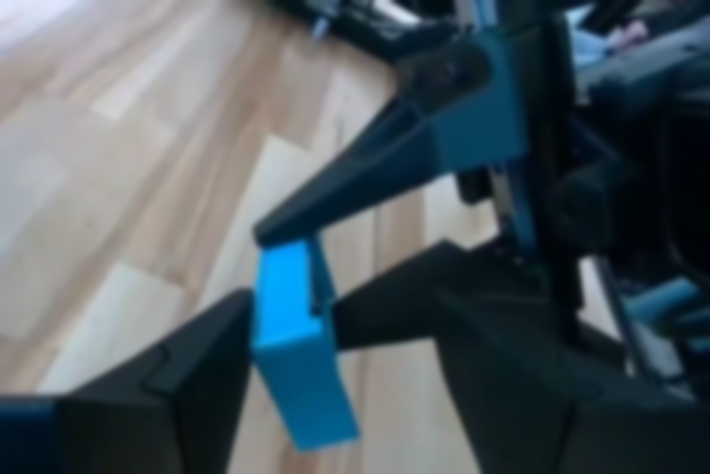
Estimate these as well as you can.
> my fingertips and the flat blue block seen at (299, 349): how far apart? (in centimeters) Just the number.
2.3
